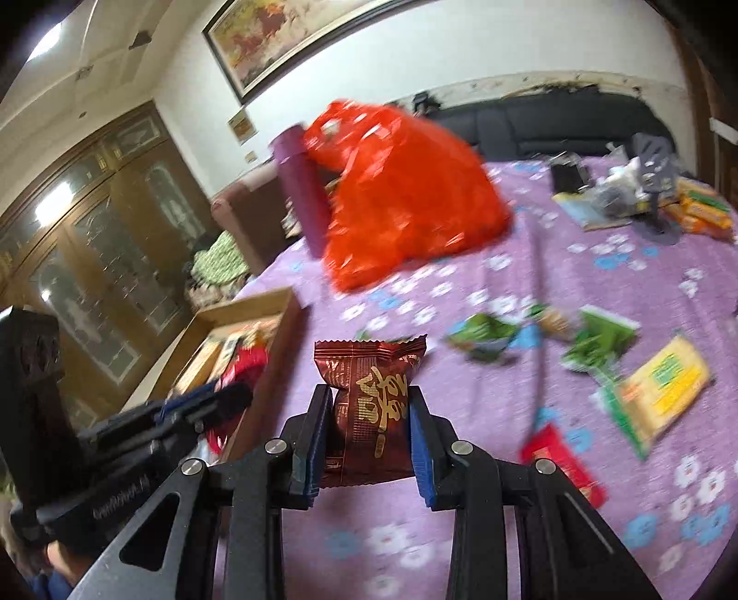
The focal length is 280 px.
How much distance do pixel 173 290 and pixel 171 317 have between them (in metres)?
0.31

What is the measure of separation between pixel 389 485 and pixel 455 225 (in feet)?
0.90

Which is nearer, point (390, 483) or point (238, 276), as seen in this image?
point (390, 483)

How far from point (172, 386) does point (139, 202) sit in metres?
3.14

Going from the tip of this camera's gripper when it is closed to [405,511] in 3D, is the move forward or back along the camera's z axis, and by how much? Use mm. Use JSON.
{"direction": "forward", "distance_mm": 24}

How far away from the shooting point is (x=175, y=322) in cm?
268.7

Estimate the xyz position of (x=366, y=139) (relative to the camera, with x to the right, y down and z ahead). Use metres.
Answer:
(0.002, -0.208, 0.282)

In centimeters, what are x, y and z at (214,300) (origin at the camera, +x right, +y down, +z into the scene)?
(-120.0, -14.8, 205.0)

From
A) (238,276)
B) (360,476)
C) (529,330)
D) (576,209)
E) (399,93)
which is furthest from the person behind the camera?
(238,276)

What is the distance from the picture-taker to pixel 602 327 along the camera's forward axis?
0.15 m

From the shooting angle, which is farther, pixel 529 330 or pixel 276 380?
pixel 276 380

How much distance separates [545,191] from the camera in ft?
1.19

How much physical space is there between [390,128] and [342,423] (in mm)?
306

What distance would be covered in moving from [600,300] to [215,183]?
3528mm

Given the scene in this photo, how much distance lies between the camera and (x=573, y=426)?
0.14 m

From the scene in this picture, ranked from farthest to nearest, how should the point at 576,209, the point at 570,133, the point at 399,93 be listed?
the point at 399,93
the point at 570,133
the point at 576,209

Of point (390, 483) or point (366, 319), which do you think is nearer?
point (390, 483)

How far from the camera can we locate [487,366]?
20.9cm

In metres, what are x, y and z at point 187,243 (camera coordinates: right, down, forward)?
(-2.045, -0.861, 2.729)

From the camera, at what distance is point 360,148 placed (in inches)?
11.36

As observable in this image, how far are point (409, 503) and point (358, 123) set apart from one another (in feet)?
1.22

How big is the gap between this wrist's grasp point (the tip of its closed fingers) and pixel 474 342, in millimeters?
109

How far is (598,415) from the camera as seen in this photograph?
13.7 cm

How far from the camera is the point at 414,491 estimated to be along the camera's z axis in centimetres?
16.2

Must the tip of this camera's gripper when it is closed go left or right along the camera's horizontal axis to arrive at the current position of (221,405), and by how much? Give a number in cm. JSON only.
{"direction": "left", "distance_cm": 7.9}

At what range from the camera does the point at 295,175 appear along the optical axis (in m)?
0.39

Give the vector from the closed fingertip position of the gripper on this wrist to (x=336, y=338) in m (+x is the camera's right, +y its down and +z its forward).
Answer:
(-0.031, -0.015, 0.179)
